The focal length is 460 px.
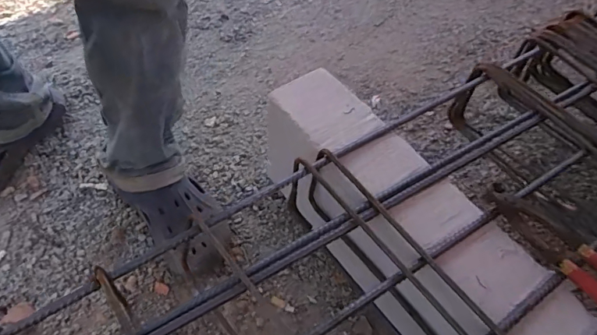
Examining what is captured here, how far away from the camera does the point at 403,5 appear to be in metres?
1.090

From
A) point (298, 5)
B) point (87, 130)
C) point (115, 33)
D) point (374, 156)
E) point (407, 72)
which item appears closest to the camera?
point (115, 33)

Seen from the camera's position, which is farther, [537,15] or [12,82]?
[537,15]

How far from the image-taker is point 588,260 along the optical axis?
0.484 meters

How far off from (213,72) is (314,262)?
1.461 feet

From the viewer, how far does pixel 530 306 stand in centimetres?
47.0

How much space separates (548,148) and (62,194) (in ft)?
2.765

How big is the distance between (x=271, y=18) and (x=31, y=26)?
1.675 ft

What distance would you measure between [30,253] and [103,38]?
0.360 meters

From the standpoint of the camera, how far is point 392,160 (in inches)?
22.07

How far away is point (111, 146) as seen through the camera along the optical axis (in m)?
0.630

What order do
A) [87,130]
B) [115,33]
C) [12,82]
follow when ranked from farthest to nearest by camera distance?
[87,130] → [12,82] → [115,33]

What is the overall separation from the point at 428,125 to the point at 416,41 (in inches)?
9.75

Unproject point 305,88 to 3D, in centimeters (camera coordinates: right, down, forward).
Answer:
(0.9, -10.8, 62.5)

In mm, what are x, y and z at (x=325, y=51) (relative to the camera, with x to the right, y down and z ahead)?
(57, -245, 973)

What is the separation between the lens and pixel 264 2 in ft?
3.438

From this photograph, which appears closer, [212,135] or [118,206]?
[118,206]

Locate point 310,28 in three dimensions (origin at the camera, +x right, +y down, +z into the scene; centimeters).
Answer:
(2.7, -30.7, 101.1)

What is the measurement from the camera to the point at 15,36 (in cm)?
93.5

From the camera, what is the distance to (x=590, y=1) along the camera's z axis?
114.3cm

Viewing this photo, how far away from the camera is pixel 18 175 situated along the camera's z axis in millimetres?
740

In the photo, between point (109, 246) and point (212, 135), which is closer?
point (109, 246)

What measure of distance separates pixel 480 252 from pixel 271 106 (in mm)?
327
